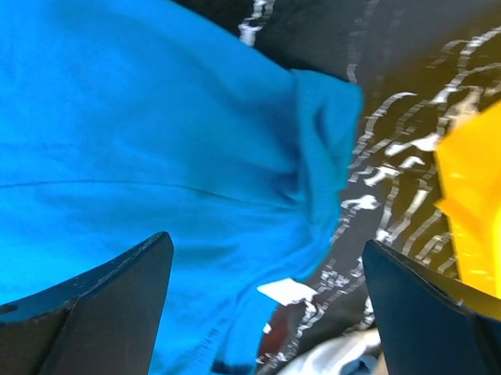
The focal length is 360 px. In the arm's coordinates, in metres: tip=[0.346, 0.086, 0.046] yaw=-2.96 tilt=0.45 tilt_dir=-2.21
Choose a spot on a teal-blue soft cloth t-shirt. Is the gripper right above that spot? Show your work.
Teal-blue soft cloth t-shirt: pixel (128, 122)
Spot straight below the gripper: (241, 202)
Gap right in the image ≈ -0.043 m
Gap up in the image ≈ 0.047 m
Image right, in the arm's axes = (cos(yaw), sin(yaw)) = (cos(-2.96), sin(-2.96)) = (-0.984, -0.181)
Image up, in the arm's axes = (-sin(yaw), cos(yaw)) = (0.181, -0.984)
Move = gap right × image right + gap up × image up = -0.043 × (-0.984, -0.181) + 0.047 × (0.181, -0.984) = (0.051, -0.038) m
New position = tip + move = (0.346, 0.086) + (0.051, -0.038) = (0.397, 0.048) m
Distance to move = √(0.051² + (-0.038)²) = 0.064 m
Lined up (within 0.02 m)? 0.064 ≥ 0.02, so no
